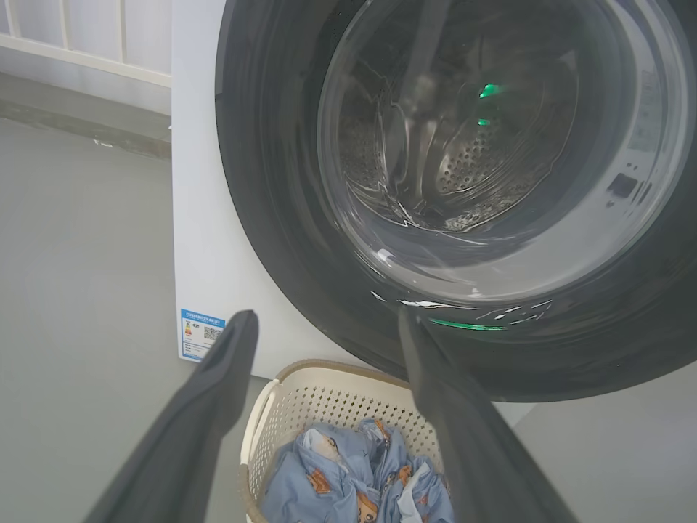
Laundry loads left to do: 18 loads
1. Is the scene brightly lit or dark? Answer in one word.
Bright
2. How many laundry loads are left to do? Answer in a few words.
18 loads
3. Can you tell me whether the point at (422, 24) or the washing machine at pixel (200, 181) is closer to the camera?
The point at (422, 24).
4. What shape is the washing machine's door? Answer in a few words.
Round
5. checking depth order, the point at (496, 54) or the point at (544, 321) nearer the camera?
The point at (496, 54).
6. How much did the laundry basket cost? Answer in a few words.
Can't tell from the photo
